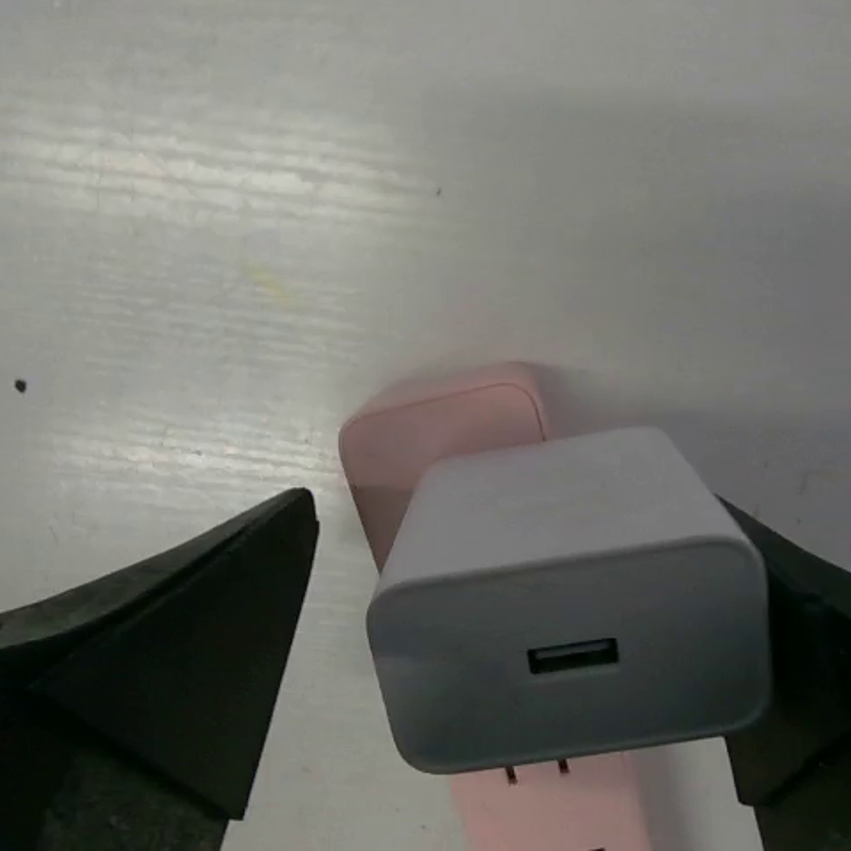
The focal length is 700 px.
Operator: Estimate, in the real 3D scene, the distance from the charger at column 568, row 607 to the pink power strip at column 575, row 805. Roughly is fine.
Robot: 4 inches
